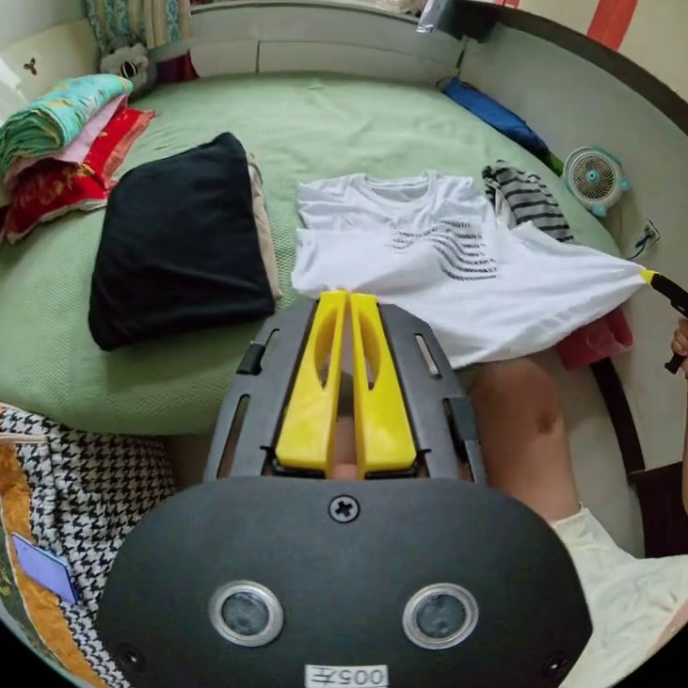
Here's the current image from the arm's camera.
- depth from camera for the spot at column 167, row 168
- Depth: 307 millimetres.
- depth from camera for the spot at column 178, row 477
- Depth: 590 millimetres.
- depth from camera for the spot at column 200, row 348
- Depth: 329 millimetres.
- depth from camera for the spot at column 262, row 226
- Depth: 364 millimetres.
